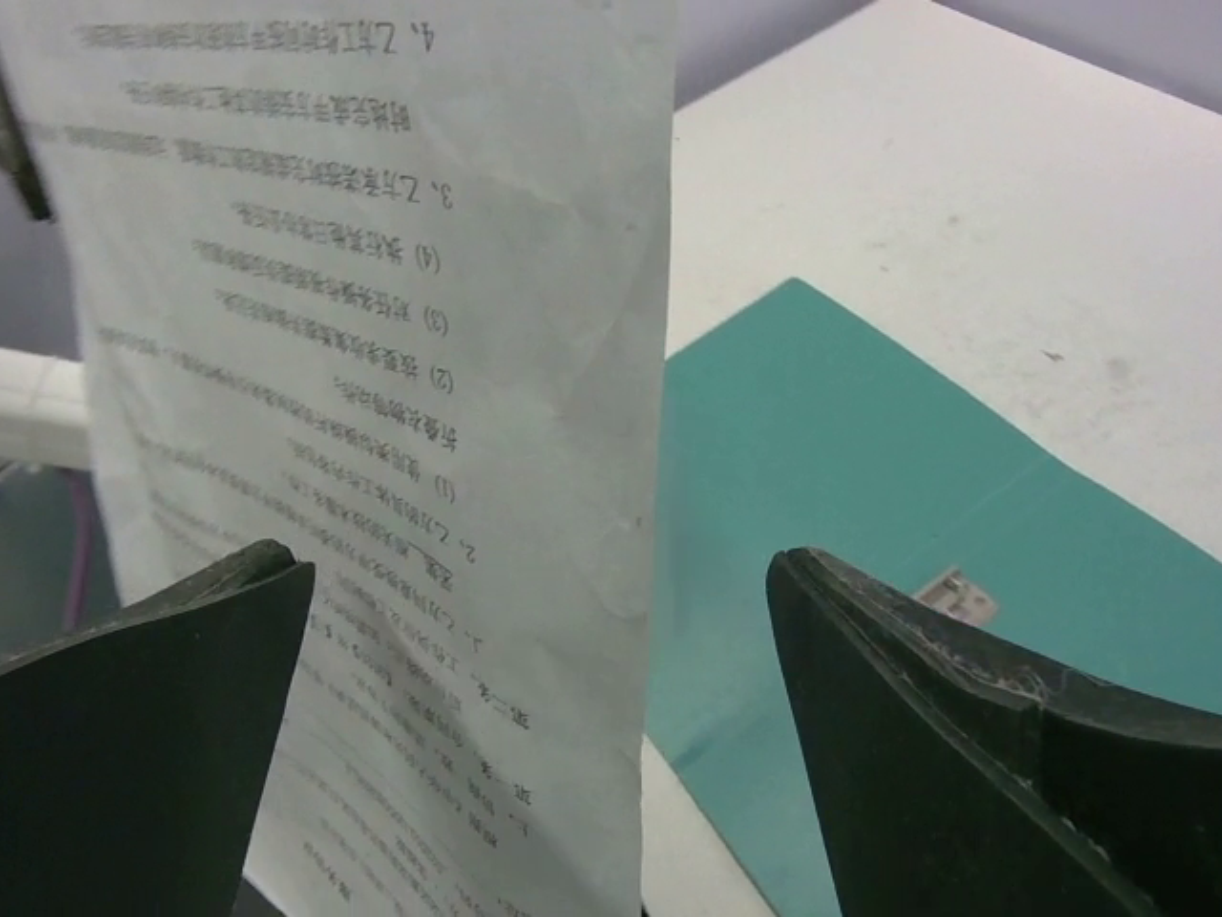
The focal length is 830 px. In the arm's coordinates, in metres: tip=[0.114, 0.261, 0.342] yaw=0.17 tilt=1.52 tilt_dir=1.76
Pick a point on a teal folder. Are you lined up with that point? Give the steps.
Teal folder: at (829, 449)
Going straight down, the gripper lands at: (534, 559)
Error right in the image ~ 0.108 m
Error up in the image ~ 0.261 m
Image right, in the arm's axes = (cos(yaw), sin(yaw)) = (cos(0.17), sin(0.17)) = (0.986, 0.169)
Image up, in the arm's axes = (-sin(yaw), cos(yaw)) = (-0.169, 0.986)
Move = error right * image right + error up * image up = 0.108 * (0.986, 0.169) + 0.261 * (-0.169, 0.986) = (0.062, 0.276) m
Goal = tip + move = (0.114, 0.261) + (0.062, 0.276) = (0.176, 0.537) m
Length of the move = sqrt(0.062**2 + 0.276**2) = 0.283 m
Lined up (within 0.02 m)? 0.283 >= 0.02, so no
